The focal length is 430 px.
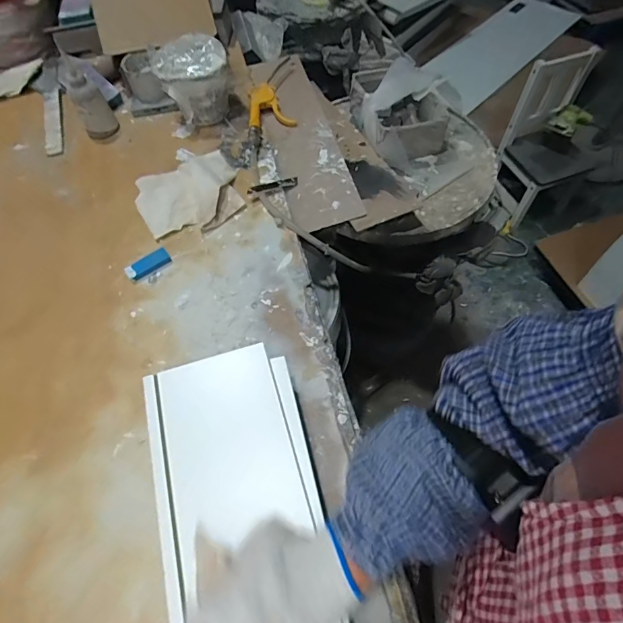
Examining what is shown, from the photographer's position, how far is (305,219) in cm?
70.8

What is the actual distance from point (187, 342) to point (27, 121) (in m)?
0.668

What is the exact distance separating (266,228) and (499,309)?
3.805 ft

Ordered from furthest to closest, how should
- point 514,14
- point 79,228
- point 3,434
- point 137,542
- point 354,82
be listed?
point 514,14, point 354,82, point 79,228, point 3,434, point 137,542

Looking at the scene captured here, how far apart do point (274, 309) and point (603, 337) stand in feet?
1.401

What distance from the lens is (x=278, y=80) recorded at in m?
0.942

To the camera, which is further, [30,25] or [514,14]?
[514,14]

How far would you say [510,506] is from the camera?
341 millimetres

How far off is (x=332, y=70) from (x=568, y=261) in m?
0.954

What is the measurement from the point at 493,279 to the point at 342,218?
3.643ft

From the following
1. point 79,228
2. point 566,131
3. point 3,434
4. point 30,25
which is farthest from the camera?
point 566,131

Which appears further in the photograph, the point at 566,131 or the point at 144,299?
the point at 566,131

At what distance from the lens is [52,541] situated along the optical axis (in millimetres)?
477

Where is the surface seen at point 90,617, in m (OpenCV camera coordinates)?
(-0.229, 0.317, 0.440)

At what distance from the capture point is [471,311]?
1.549 meters

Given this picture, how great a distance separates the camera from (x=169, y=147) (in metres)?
0.818

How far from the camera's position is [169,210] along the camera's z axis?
2.362ft

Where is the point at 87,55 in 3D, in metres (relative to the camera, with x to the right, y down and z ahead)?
(-0.526, -0.602, 1.001)

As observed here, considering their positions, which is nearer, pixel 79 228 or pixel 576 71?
pixel 79 228

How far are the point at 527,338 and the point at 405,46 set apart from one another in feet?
7.667

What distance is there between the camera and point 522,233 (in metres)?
1.721

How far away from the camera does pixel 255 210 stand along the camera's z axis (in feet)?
2.345

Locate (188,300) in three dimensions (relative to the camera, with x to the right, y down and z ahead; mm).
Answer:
(-182, -16, 630)
